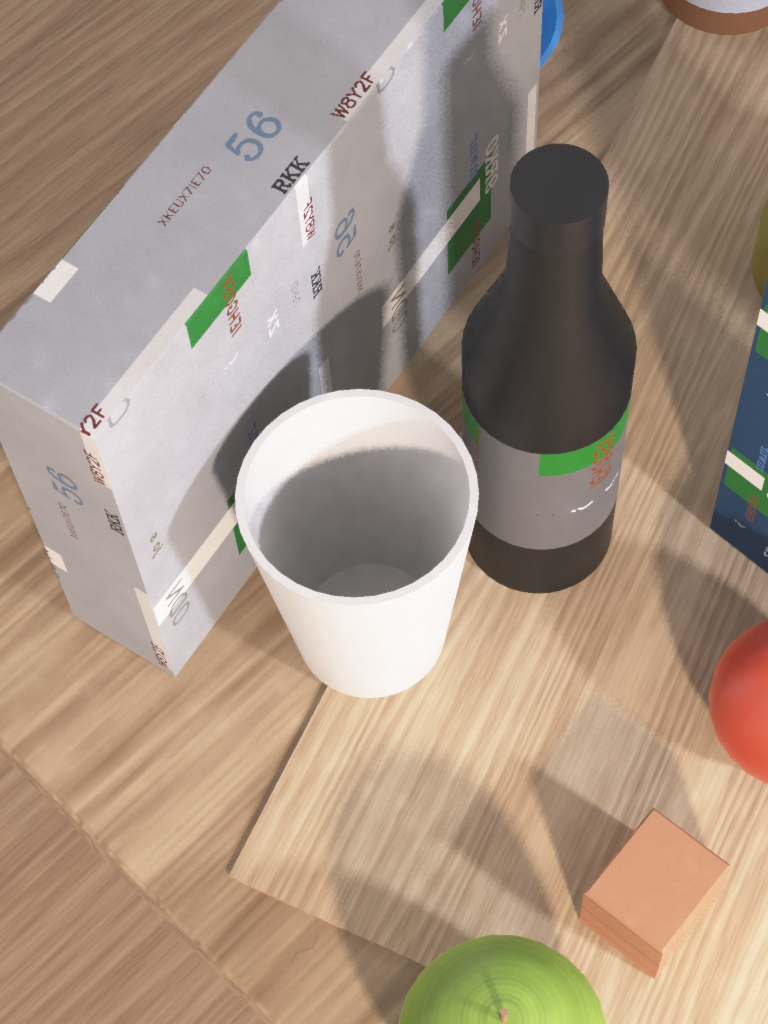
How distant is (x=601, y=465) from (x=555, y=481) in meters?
0.018

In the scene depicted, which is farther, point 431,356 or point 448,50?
point 431,356

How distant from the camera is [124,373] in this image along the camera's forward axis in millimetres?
641

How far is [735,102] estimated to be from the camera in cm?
91.7

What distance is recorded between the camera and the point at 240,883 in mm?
764

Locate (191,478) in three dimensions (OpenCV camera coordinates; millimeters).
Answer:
(-67, -12, 716)

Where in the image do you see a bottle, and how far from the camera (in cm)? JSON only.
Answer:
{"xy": [548, 382], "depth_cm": 67.6}

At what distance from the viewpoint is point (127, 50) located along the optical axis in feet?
5.951

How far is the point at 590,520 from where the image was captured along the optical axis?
76.6cm

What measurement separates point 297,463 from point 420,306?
128 mm

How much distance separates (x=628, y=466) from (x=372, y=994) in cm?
23.8

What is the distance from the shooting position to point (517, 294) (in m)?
0.655

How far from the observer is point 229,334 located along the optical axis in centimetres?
68.2

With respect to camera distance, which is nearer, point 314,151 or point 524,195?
point 524,195

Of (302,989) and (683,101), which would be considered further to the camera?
(683,101)

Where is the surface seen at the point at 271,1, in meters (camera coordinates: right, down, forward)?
(-0.101, -0.457, 1.833)

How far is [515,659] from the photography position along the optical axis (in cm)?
79.8

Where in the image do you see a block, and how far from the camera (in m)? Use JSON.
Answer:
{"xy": [653, 892], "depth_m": 0.717}

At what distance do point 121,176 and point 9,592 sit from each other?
98.5 cm
